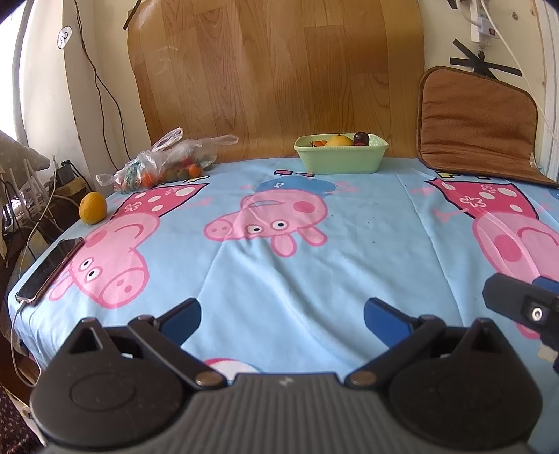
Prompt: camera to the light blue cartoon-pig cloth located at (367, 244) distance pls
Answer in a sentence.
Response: The distance between the lens and the light blue cartoon-pig cloth located at (367, 244) is 253 millimeters.

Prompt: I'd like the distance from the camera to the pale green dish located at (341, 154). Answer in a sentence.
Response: By my estimate, the pale green dish located at (341, 154) is 410 millimeters from the camera.

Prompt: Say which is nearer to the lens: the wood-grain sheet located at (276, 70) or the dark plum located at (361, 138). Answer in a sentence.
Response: Weighing the wood-grain sheet located at (276, 70) against the dark plum located at (361, 138) for camera distance, the nearer is the dark plum.

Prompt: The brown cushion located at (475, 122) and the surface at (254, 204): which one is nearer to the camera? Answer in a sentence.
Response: Of the brown cushion located at (475, 122) and the surface at (254, 204), nearest the camera position is the surface at (254, 204).

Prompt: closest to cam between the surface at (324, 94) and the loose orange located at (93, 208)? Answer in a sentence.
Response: Of the surface at (324, 94) and the loose orange located at (93, 208), the lower depth value goes to the loose orange located at (93, 208).

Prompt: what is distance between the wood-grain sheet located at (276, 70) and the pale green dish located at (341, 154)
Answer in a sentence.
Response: The wood-grain sheet located at (276, 70) and the pale green dish located at (341, 154) sit about 272 millimeters from each other.

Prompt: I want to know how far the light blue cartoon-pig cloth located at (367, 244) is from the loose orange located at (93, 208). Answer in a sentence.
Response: Taking depth into account, the light blue cartoon-pig cloth located at (367, 244) and the loose orange located at (93, 208) are 463 millimeters apart.

